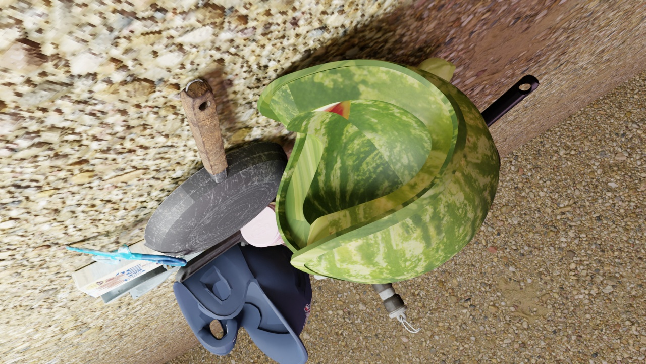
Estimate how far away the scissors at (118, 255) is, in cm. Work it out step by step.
Edges: (65, 247), (186, 262)
Actual size parallel to the image plane ≈ 14.6 cm
Size in the image = √((186 - 65)² + (262 - 247)²) = 122 px
Focal length ≈ 460 px
Depth = focal length · actual size / size in the image = 460 · 14.6 / 122 = 55.0 cm
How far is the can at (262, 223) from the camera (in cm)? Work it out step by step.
Edges: (271, 203), (281, 244)
Actual size parallel to the image plane ≈ 6.6 cm
Size in the image = √((281 - 271)² + (244 - 203)²) = 42 px
Depth = focal length · actual size / size in the image = 460 · 6.6 / 42 = 72.3 cm
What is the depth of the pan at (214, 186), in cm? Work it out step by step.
Edges: (206, 81), (162, 253)
Actual size parallel to the image plane ≈ 19.5 cm
Size in the image = √((206 - 162)² + (253 - 81)²) = 178 px
Depth = focal length · actual size / size in the image = 460 · 19.5 / 178 = 50.4 cm
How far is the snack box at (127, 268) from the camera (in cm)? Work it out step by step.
Edges: (72, 274), (182, 265)
Actual size parallel to the image plane ≈ 15.5 cm
Size in the image = √((182 - 72)² + (274 - 265)²) = 110 px
Depth = focal length · actual size / size in the image = 460 · 15.5 / 110 = 64.8 cm
